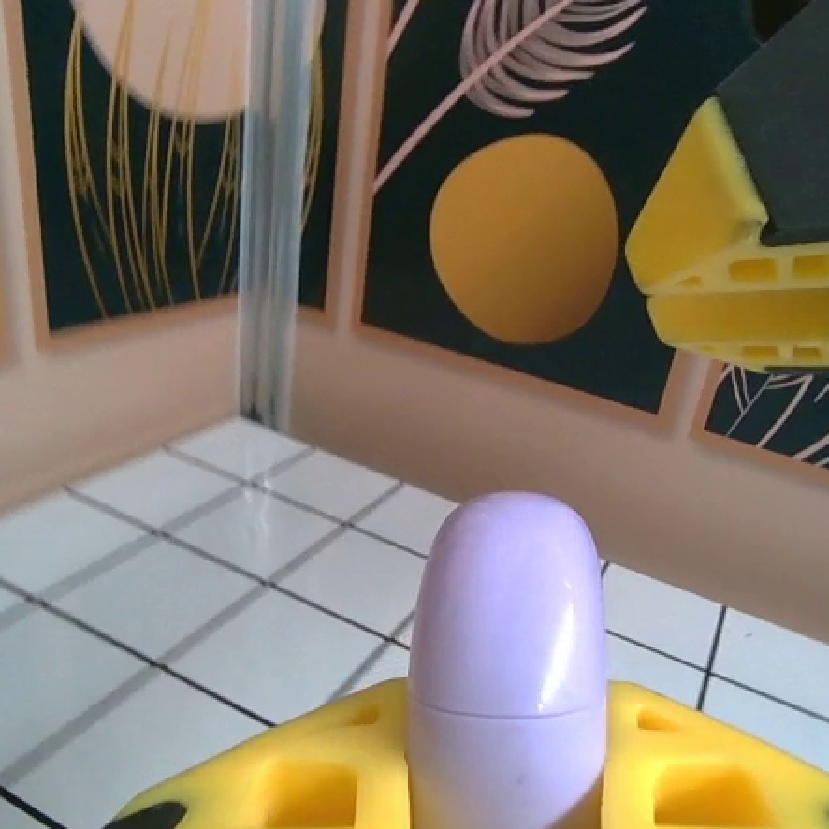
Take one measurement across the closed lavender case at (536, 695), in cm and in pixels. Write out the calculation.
True span: about 1.9 cm
Edge pixels: (408, 695), (607, 695)
Span in pixels = 607 - 408 = 199 px
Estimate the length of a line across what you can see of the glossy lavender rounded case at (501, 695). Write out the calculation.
True span: about 1.9 cm
Edge pixels: (408, 695), (607, 695)
Span in pixels = 607 - 408 = 199 px
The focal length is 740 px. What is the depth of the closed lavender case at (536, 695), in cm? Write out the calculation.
Distance = focal length * true span / span in pixels = 740 * 1.9 / 199 = 7.1 cm
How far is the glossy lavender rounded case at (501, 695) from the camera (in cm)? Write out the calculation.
Distance = focal length * true span / span in pixels = 740 * 1.9 / 199 = 7.1 cm
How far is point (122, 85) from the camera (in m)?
0.551
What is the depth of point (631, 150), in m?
0.588
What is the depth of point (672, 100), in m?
0.564
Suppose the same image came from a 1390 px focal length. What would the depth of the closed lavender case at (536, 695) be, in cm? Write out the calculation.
Distance = focal length * true span / span in pixels = 1390 * 1.9 / 199 = 13.3 cm
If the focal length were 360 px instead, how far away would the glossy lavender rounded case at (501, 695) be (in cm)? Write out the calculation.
Distance = focal length * true span / span in pixels = 360 * 1.9 / 199 = 3.4 cm
